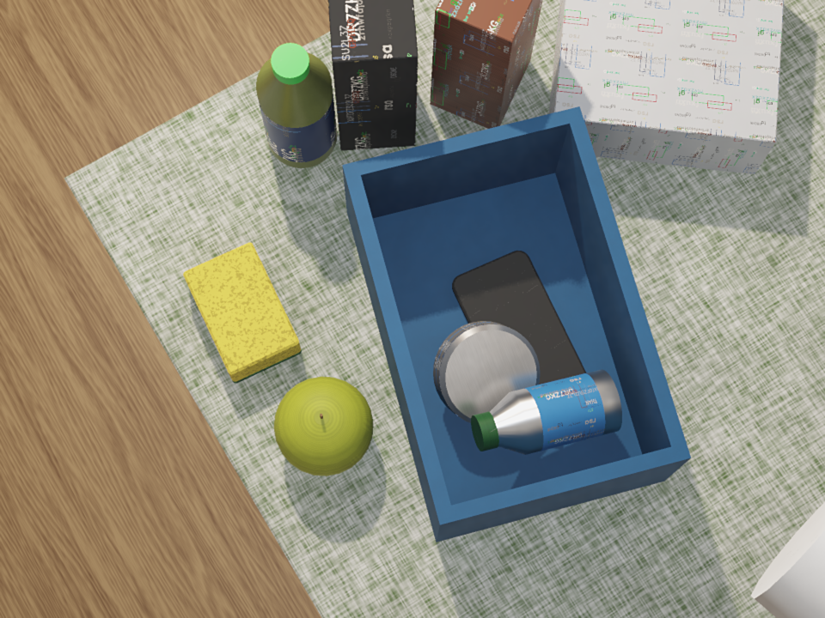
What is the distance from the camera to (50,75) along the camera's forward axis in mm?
2155

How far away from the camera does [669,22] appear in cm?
130.6

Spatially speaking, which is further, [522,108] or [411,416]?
[522,108]

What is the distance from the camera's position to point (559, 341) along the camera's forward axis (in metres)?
1.302

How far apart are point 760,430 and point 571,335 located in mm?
179

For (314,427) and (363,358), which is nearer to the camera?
(314,427)

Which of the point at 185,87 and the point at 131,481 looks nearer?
the point at 131,481

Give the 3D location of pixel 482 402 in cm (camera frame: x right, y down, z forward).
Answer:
(5.7, 7.7, 124.7)

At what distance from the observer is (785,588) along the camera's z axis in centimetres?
80.0

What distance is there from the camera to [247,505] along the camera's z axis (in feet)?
6.560

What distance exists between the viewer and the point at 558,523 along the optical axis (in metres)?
1.273

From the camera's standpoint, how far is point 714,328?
131.8 cm

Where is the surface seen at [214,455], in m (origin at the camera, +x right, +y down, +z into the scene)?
(-0.263, 0.194, 2.016)

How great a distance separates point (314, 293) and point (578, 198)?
0.242m

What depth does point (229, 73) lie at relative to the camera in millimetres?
2158

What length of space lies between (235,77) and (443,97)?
2.865 ft

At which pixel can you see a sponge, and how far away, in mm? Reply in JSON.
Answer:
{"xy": [242, 312], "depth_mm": 1278}

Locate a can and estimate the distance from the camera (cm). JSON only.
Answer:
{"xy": [483, 367], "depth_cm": 124.4}

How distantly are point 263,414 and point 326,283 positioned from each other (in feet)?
0.416
